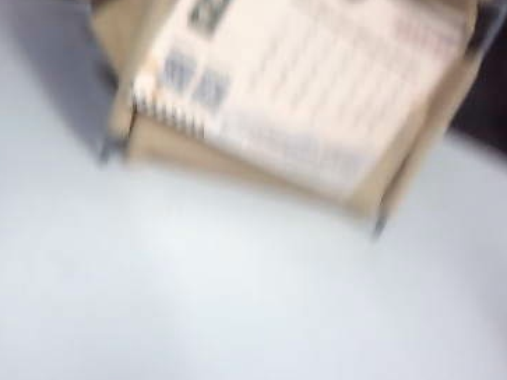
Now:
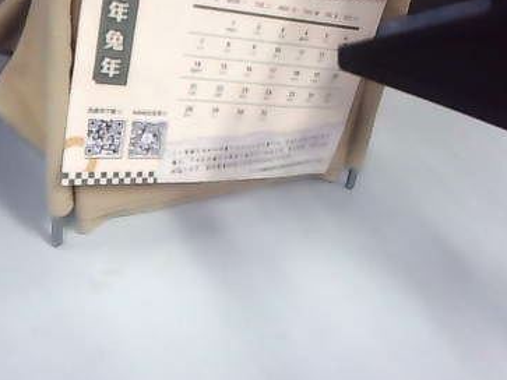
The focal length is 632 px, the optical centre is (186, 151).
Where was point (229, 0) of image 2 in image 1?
[319, 3]
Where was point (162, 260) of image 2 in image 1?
[197, 216]
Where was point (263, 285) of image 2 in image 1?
[276, 266]
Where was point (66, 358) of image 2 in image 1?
[106, 258]
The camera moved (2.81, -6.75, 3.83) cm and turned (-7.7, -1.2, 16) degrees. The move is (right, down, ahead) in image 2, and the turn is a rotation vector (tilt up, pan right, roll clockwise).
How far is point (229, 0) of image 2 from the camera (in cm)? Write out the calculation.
Same point in image 1: (319, 3)
Lens distortion: small
With the camera's turn undone = (319, 3) rotated by (7.7, 1.2, -16) degrees = (279, -125)
Parallax in y = -125 - 0 = -125 px
Pixels from centre = -125 - 151 = -276 px
Depth = (focal length * move down - pixels from centre * move ahead) / parallax = (632 * (-6.75) - (-276) * 3.83) / (-125) = (-4266 - (-1057.08)) / (-125) = -3208.92 / (-125) = 25.7 cm
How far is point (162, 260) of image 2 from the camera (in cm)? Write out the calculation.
Same point in image 1: (197, 216)
Lens distortion: small
With the camera's turn undone = (197, 216) rotated by (7.7, 1.2, -16) degrees = (216, 125)
Parallax in y = 125 - 260 = -135 px
Pixels from centre = 125 - 151 = -26 px
Depth = (focal length * move down - pixels from centre * move ahead) / parallax = (632 * (-6.75) - (-26) * 3.83) / (-135) = (-4266 - (-99.58)) / (-135) = -4166.42 / (-135) = 30.9 cm
